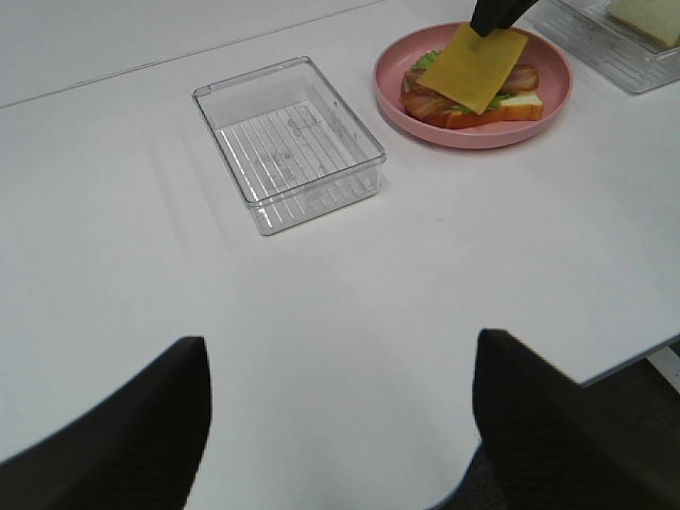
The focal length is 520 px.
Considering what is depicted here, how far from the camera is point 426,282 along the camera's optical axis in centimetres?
43.2

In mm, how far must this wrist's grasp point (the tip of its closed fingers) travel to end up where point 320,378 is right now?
273

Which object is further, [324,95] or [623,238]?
[324,95]

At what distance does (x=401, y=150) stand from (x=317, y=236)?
5.51 inches

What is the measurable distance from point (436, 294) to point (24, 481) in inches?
14.85

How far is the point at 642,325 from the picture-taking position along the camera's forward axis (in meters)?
0.40

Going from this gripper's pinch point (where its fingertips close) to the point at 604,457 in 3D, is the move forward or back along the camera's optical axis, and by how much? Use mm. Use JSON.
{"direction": "back", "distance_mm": 51}

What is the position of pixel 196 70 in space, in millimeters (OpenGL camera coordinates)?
(-178, 202, -662)

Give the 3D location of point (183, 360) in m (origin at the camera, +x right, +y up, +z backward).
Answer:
(-0.030, -0.025, -0.102)

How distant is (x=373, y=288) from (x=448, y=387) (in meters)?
0.10

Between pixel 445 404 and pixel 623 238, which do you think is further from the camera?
pixel 623 238

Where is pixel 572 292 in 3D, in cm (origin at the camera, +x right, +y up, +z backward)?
(18.5, -4.8, -41.7)

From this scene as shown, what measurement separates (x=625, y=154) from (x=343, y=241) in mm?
292

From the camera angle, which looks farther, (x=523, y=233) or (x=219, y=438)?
(x=523, y=233)

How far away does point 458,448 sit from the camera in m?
0.34

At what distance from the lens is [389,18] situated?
0.72 metres

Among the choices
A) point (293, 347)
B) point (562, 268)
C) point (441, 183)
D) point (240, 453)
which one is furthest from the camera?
point (441, 183)

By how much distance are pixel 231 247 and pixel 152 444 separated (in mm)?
389

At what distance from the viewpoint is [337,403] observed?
1.213 ft

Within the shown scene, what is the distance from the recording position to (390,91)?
592 millimetres

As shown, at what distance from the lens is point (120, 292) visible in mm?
445

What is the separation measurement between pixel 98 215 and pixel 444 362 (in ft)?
1.15

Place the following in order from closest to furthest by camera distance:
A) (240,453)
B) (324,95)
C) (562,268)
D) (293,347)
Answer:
(240,453) → (293,347) → (562,268) → (324,95)

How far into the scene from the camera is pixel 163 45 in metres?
0.71

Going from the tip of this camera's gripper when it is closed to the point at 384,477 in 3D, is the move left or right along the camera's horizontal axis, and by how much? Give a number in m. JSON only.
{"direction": "right", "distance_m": 0.029}

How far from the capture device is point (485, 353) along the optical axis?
0.366ft

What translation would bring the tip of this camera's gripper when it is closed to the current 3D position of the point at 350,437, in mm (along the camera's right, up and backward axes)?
(8, -106, -233)
